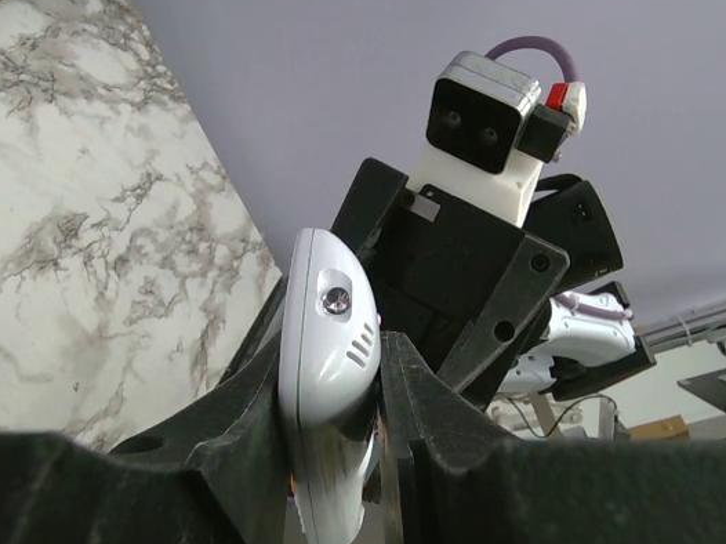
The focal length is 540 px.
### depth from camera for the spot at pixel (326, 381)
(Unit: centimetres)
10.3

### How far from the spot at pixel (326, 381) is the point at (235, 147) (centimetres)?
70.3

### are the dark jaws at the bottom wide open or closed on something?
closed on something

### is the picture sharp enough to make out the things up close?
yes, fairly sharp up close

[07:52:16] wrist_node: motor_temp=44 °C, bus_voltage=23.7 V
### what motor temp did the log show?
44 °C

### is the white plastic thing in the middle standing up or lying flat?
it's being held roughly upright, with its rounded end at the top.

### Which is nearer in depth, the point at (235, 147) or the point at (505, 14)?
point at (505, 14)

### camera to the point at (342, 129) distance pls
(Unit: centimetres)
73.4

